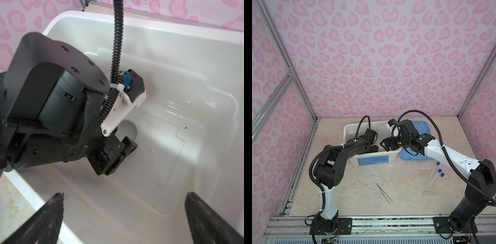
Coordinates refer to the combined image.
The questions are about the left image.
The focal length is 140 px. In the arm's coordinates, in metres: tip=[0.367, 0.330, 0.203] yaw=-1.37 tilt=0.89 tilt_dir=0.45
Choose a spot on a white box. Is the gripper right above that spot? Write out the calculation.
White box: pixel (183, 31)
Spot straight below the gripper: (150, 187)
Error right in the image ≈ 0.066 m
Error up in the image ≈ 0.156 m
Image right, in the arm's axes = (cos(yaw), sin(yaw)) = (cos(-1.37), sin(-1.37)) = (0.199, -0.980)
Image up, in the arm's axes = (-sin(yaw), cos(yaw)) = (0.980, 0.199)
Move = error right × image right + error up × image up = 0.066 × (0.199, -0.980) + 0.156 × (0.980, 0.199) = (0.166, -0.034) m
Goal = tip + move = (0.367, 0.330) + (0.166, -0.034) = (0.533, 0.296) m
Length of the move = √(0.166² + (-0.034)²) = 0.169 m
Lined up (within 0.02 m)? 0.169 ≥ 0.02, so no
